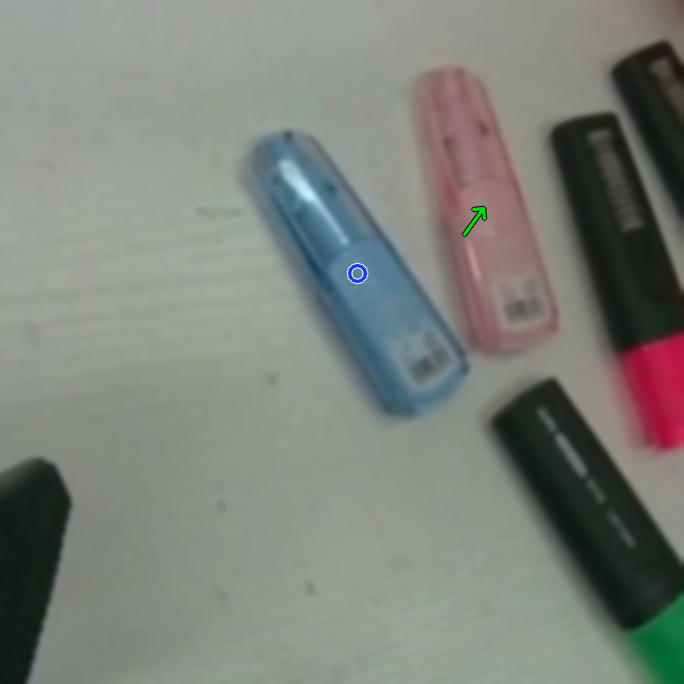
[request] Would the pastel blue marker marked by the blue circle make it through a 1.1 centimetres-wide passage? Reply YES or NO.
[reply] NO
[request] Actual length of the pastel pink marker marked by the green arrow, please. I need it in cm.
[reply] 8.5 centimetres or so.
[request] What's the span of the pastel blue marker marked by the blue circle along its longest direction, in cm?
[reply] About 8.4 centimetres, I think.
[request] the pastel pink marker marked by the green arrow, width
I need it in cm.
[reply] 2.6 centimetres, roughly.
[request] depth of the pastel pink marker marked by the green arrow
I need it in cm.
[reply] It's roughly 30.6 centimetres from the lens.
